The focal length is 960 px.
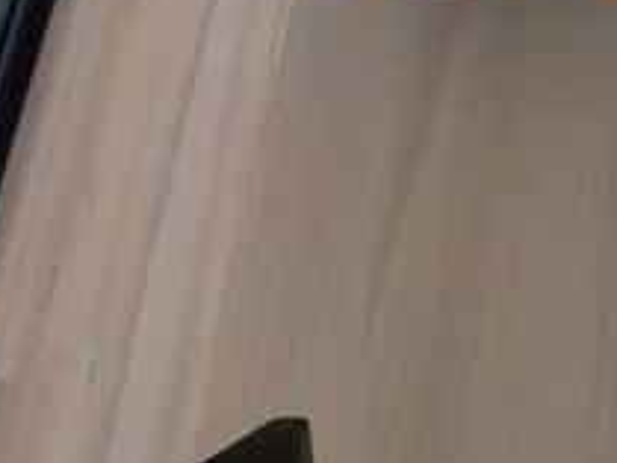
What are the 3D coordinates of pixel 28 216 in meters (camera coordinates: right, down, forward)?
(-0.159, -0.007, 0.599)

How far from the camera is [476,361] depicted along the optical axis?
25.1 cm

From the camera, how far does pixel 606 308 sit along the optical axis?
238 millimetres

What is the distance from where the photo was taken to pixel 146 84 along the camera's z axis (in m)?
0.597

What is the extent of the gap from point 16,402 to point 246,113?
0.199 meters

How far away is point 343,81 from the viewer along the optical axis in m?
0.317

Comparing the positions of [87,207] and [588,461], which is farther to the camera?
[87,207]

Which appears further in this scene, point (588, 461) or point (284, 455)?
point (588, 461)

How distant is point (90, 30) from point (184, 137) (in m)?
0.127

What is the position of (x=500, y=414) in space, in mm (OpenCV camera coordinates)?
(50, 47, 241)

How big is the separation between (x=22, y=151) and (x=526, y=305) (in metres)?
0.445

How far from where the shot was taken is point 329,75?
32.1 cm

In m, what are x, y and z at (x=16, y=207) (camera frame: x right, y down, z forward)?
(-0.168, -0.012, 0.608)

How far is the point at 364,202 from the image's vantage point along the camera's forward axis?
0.959ft

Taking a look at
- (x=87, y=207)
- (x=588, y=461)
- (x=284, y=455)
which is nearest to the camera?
(x=284, y=455)

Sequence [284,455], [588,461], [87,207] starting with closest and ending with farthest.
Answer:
1. [284,455]
2. [588,461]
3. [87,207]

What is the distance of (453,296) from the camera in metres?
0.263

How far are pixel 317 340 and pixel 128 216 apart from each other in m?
0.298

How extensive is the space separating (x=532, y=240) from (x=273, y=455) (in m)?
0.178

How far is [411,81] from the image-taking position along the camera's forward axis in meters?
0.302

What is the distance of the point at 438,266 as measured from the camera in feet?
0.883

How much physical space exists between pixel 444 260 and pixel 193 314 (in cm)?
25.7
